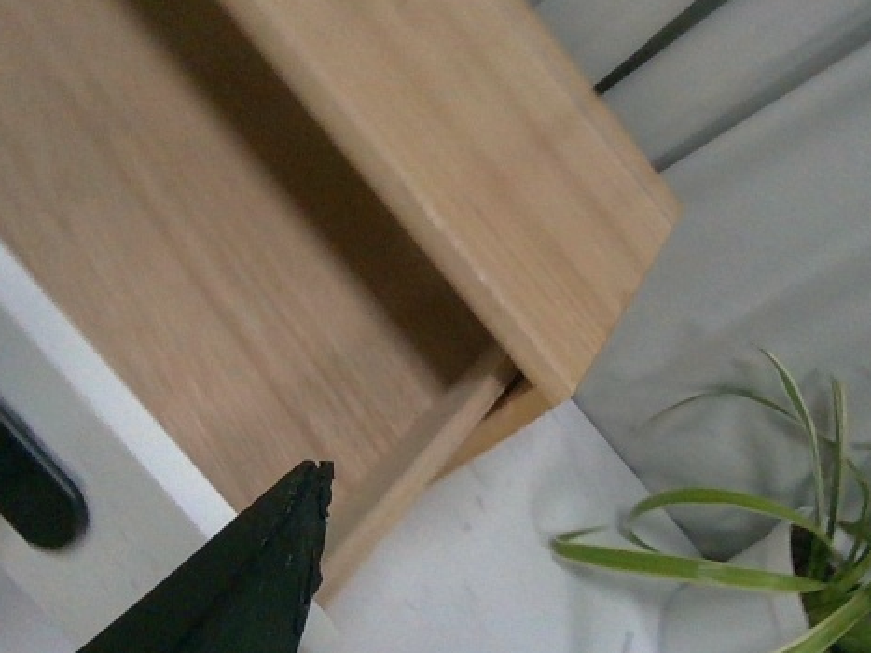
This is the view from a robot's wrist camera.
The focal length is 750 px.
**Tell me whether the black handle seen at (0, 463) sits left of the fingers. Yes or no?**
yes

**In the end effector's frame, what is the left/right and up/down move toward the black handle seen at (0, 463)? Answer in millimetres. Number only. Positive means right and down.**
-129, 44

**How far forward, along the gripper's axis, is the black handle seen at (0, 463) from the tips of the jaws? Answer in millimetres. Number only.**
48

